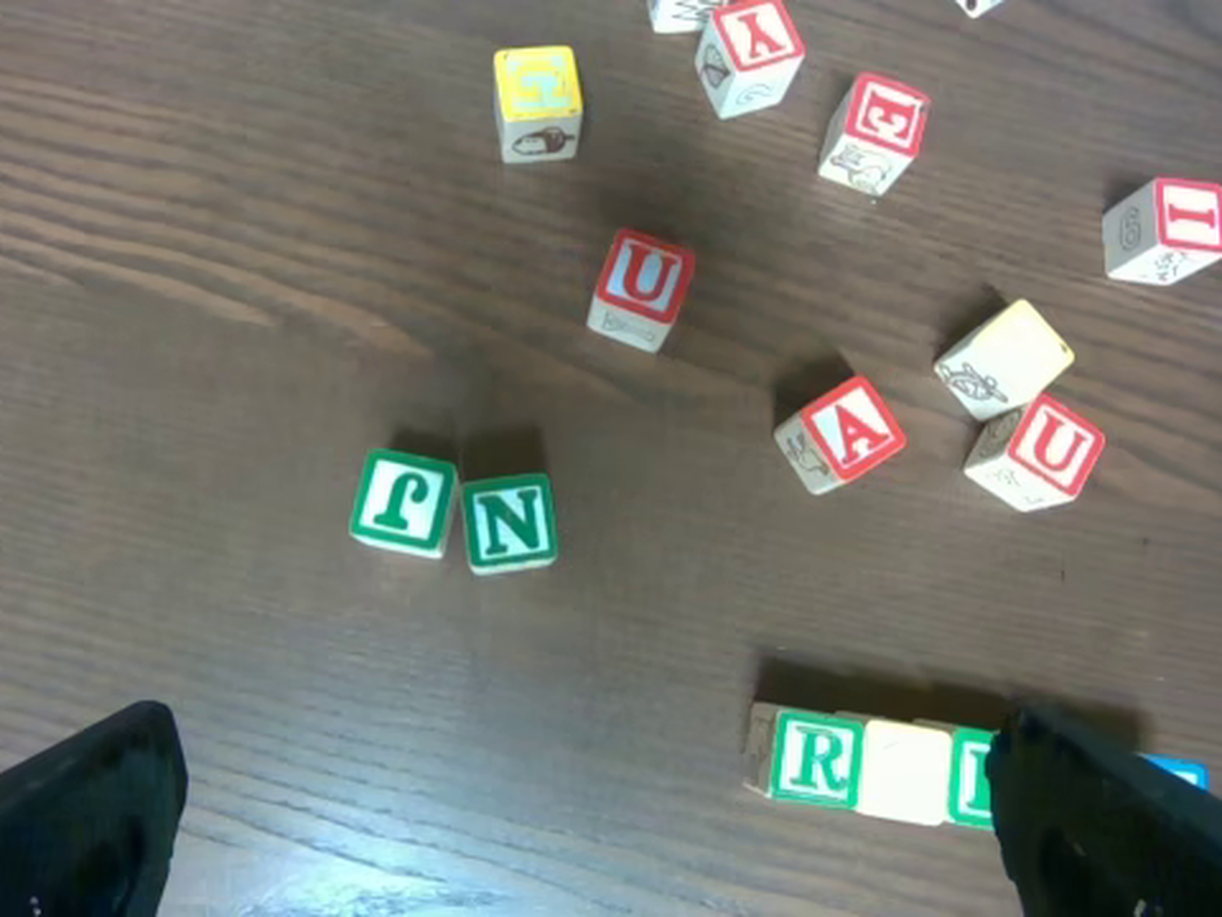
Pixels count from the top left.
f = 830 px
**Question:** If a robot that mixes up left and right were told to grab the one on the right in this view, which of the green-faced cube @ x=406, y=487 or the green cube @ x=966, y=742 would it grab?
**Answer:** The green-faced cube.

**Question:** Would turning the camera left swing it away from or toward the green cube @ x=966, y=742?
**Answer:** Away from.

